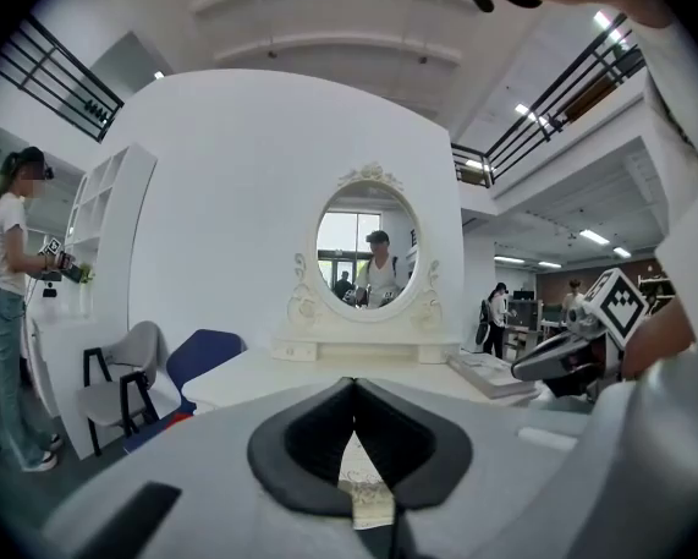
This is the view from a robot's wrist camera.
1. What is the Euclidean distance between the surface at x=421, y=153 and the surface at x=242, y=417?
Just about 1106 millimeters.
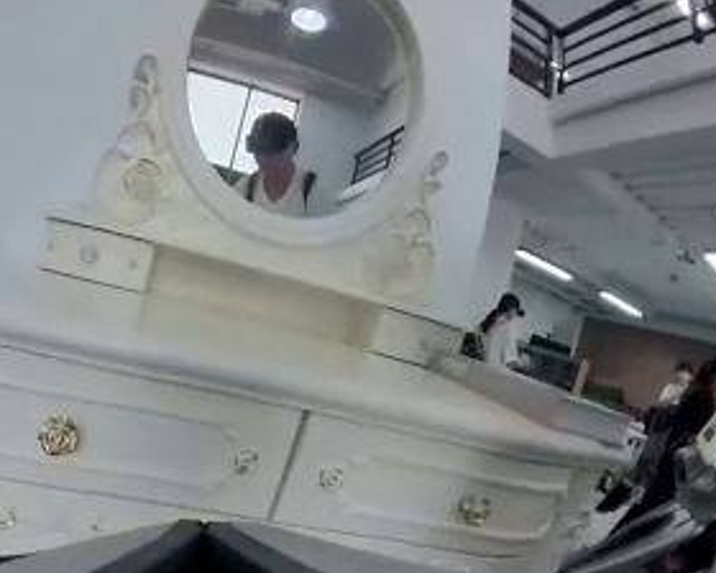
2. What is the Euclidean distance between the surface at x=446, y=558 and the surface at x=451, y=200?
Just about 651 millimeters.
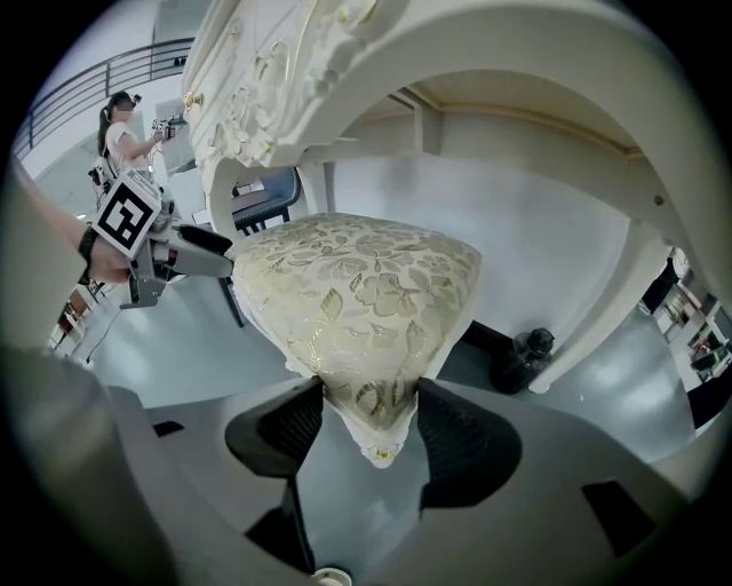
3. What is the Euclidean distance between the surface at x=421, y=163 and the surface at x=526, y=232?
Just about 299 millimeters.
